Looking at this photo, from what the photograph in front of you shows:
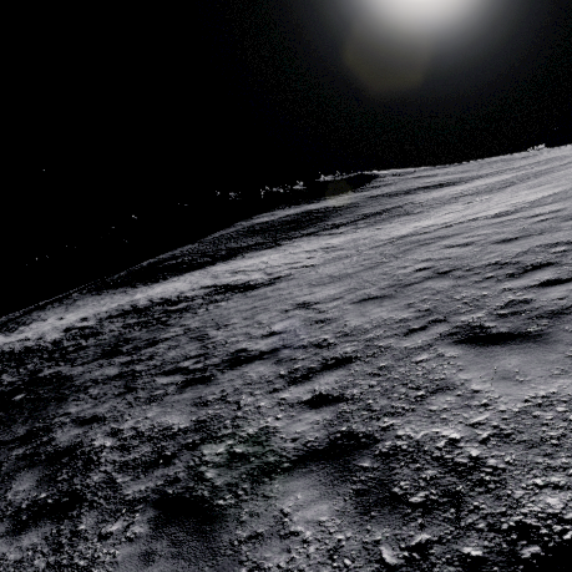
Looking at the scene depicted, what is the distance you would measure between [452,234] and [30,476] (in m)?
13.0

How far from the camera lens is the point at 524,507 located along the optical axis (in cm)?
275

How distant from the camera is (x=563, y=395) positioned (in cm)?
355

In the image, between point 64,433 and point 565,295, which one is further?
point 64,433

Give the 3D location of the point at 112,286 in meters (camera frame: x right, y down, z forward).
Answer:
(-17.32, -0.19, 42.05)

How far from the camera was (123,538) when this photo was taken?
14.9ft

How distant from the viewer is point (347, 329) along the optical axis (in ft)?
25.2

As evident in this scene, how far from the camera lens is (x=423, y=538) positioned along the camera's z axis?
9.54 feet

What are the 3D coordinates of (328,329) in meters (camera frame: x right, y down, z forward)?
(0.89, 0.86, 8.14)

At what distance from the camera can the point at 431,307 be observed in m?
7.03

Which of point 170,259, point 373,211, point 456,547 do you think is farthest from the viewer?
point 170,259

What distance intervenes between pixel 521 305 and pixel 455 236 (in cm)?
817

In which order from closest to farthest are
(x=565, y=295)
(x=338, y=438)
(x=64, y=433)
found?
(x=338, y=438) → (x=565, y=295) → (x=64, y=433)

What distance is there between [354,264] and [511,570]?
1270cm

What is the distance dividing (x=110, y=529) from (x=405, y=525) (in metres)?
3.43

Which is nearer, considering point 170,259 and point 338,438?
point 338,438

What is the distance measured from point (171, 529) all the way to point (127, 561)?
1.42ft

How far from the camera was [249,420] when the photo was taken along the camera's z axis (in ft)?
18.9

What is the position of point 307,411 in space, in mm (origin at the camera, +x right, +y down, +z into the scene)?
(298, 1607, 5304)

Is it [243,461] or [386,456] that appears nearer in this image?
[386,456]

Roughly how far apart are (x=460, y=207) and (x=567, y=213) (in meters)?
13.6

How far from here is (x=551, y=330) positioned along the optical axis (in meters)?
4.67

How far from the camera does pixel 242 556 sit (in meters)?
3.55
